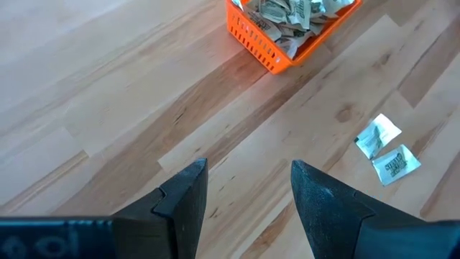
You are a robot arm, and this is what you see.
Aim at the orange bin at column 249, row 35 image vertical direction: up
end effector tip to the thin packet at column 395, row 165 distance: 288 millimeters
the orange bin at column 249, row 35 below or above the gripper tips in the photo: above
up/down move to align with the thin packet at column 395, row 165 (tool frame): down: 91 millimeters
